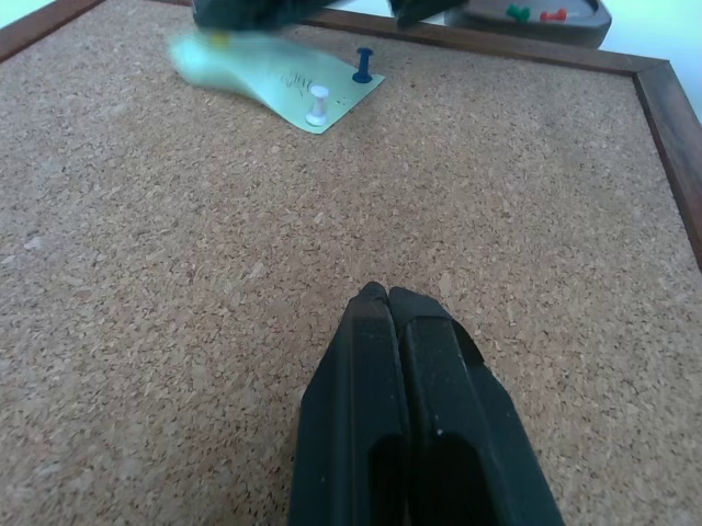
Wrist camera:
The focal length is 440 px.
[request] I need to know if the white pushpin is closer than 300 millimeters to the camera.
[reply] yes
[request] Looking at this photo, what's the depth of the blue pushpin? Tell me briefly.
[reply] 174 millimeters.
[request] Are the camera and the tray less than 95 millimeters apart?
[reply] no
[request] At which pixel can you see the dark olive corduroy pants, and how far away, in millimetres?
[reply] I can't spot any dark olive corduroy pants.
